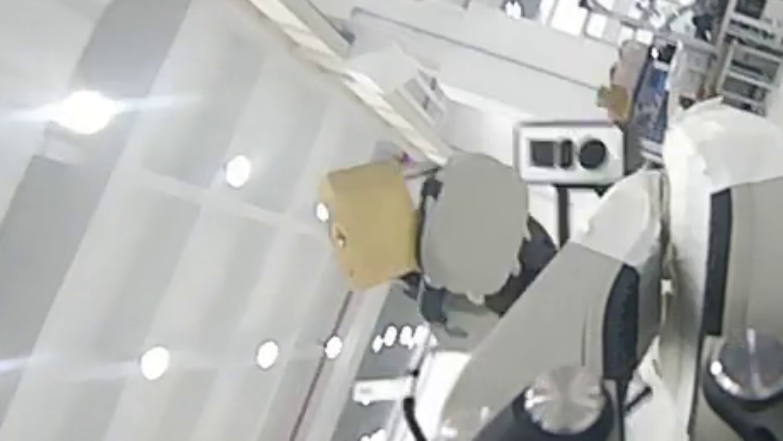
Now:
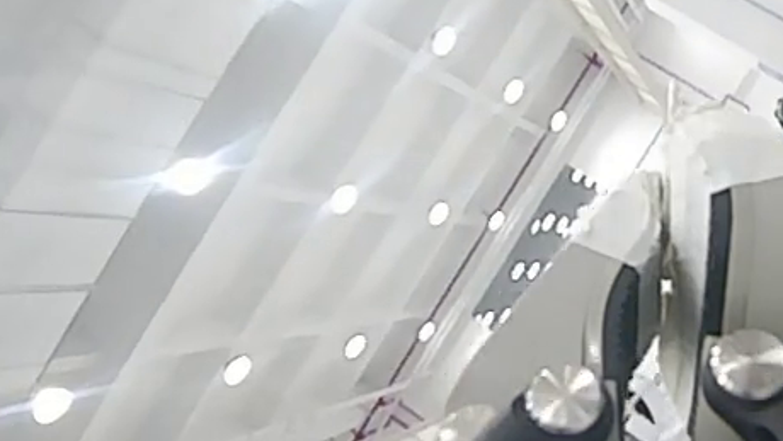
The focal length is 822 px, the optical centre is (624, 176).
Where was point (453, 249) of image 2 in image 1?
[292, 388]
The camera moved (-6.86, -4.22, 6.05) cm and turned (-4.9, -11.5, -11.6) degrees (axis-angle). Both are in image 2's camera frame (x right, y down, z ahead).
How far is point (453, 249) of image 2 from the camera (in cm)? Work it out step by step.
Same point in image 1: (292, 388)
Lens distortion: small
With the camera's turn undone = (292, 388) rotated by (4.9, 11.5, 11.6) degrees = (449, 255)
Parallax in y = 255 - 249 = 6 px, too small to triangulate
Depth by eye ~ 700.5 cm
